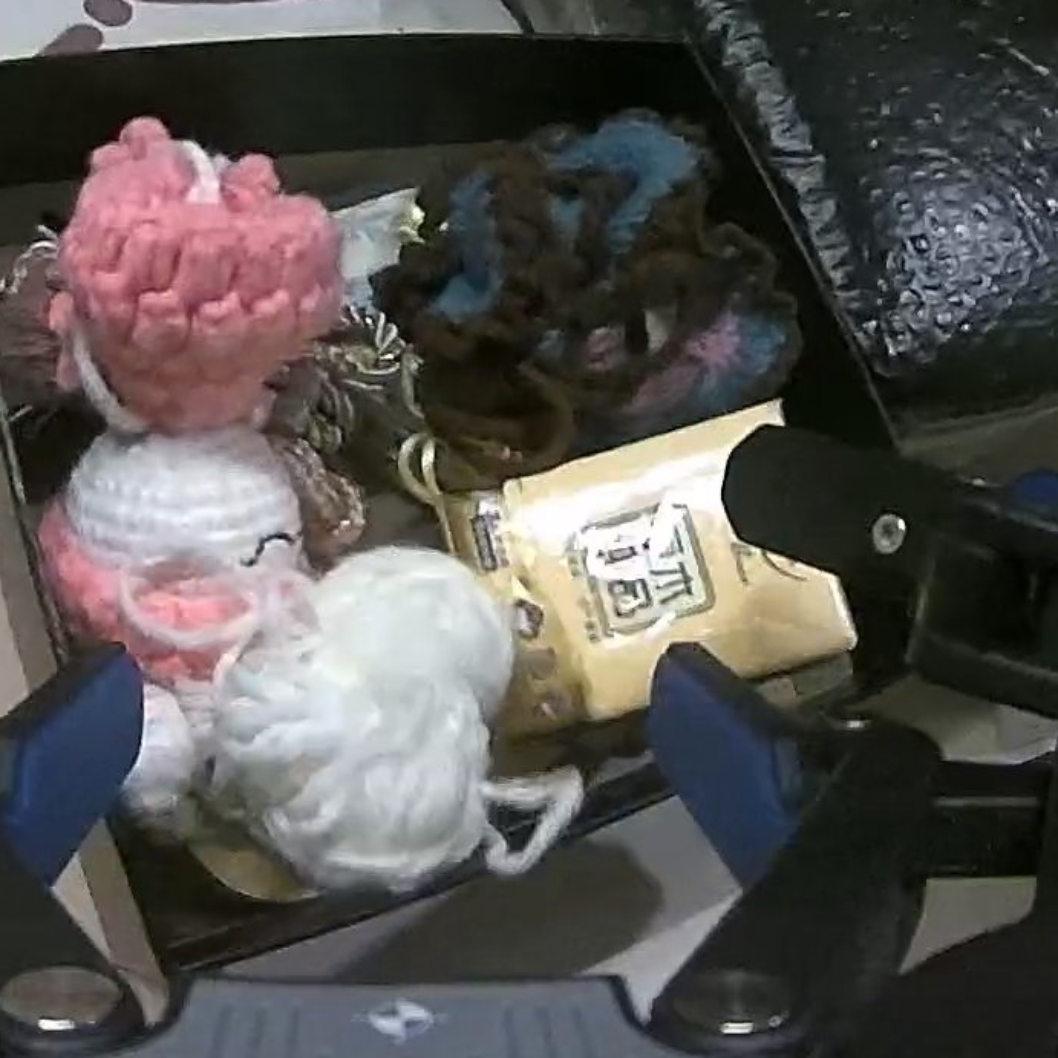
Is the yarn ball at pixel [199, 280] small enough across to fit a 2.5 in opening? Yes
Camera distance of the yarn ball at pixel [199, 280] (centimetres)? 18.9
